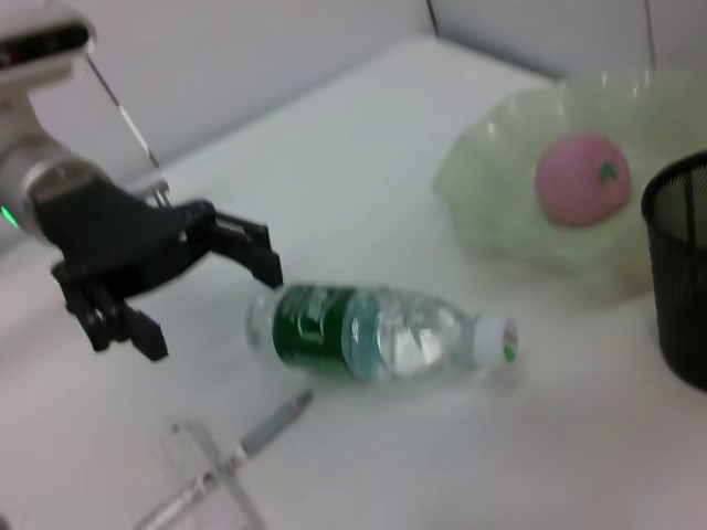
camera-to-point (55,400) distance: 52.7 centimetres.
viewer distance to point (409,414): 40.2 centimetres.
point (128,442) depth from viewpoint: 46.4 centimetres.
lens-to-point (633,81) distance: 50.9 centimetres.
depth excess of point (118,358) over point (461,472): 18.1 centimetres.
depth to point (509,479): 34.9 centimetres.
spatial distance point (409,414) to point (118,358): 26.5 centimetres.
